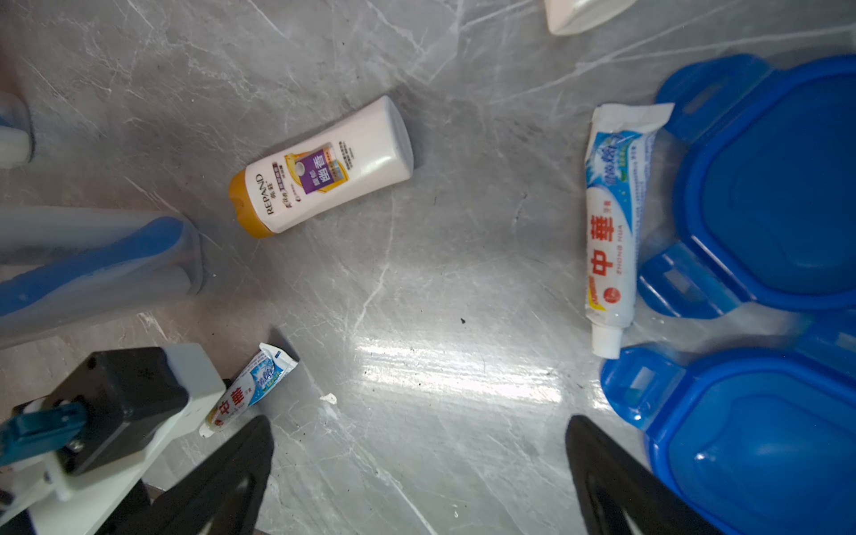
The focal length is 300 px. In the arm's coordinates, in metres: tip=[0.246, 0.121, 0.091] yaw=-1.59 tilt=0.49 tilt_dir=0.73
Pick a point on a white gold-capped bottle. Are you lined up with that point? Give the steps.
White gold-capped bottle: pixel (323, 166)
Where the gripper would land: (469, 340)
Offset right in the image ~ -0.074 m
Offset up in the image ~ 0.089 m
Image right, in the arm's axes = (cos(yaw), sin(yaw)) = (cos(-1.59), sin(-1.59)) = (-0.019, -1.000)
Image up, in the arm's axes = (-sin(yaw), cos(yaw)) = (1.000, -0.019)
Move = offset right * image right + offset up * image up = -0.074 * (-0.019, -1.000) + 0.089 * (1.000, -0.019) = (0.090, 0.072) m
Target = tip + move = (0.246, 0.121) + (0.090, 0.072) = (0.336, 0.193) m
Distance to move = sqrt(0.090**2 + 0.072**2) = 0.115 m
Lined up (within 0.02 m)? 0.115 >= 0.02, so no
